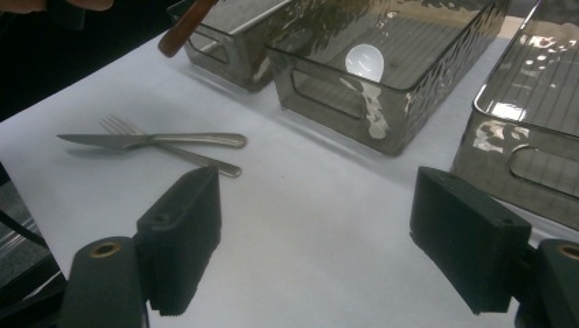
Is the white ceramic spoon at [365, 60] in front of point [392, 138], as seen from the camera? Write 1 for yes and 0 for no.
0

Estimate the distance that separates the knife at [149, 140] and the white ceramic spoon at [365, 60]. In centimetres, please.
26 cm or so.

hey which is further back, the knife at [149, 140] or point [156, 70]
I'd go with point [156, 70].

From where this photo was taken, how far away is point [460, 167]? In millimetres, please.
About 232 mm.

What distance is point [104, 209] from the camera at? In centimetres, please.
The camera is 29 cm from point [104, 209].

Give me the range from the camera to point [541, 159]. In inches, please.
It's roughly 7 in from the lens.

